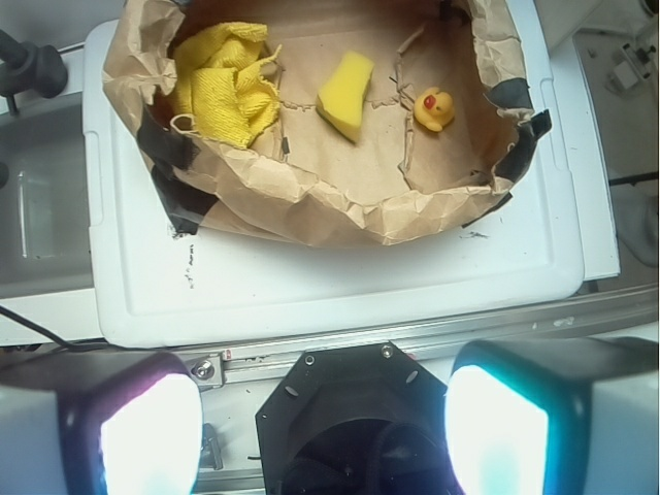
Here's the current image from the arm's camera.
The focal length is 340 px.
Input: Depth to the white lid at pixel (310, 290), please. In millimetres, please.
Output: 275 millimetres
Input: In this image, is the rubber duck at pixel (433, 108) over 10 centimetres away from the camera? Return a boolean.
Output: true
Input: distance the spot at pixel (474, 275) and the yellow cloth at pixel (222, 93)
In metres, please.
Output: 0.243 metres
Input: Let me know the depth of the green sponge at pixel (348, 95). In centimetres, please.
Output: 26.4 centimetres
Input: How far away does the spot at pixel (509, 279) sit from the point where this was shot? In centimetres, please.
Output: 27.5 centimetres
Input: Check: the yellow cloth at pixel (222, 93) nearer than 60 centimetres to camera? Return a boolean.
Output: true
